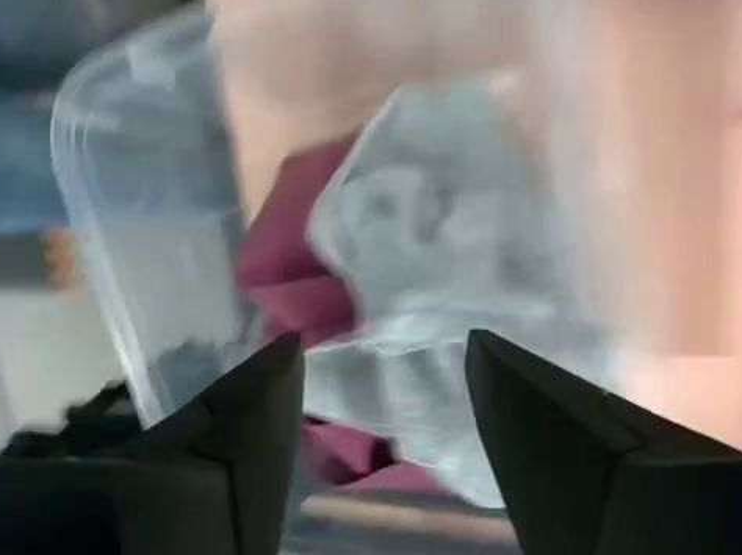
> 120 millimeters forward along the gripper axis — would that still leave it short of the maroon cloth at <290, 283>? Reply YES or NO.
YES
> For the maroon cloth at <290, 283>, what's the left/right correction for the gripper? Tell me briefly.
Maybe 42 millimeters left.
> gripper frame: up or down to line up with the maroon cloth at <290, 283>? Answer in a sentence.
Shift down.
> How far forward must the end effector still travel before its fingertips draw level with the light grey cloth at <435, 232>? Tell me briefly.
Approximately 146 millimeters.
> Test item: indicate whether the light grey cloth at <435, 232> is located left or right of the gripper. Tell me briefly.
Right.
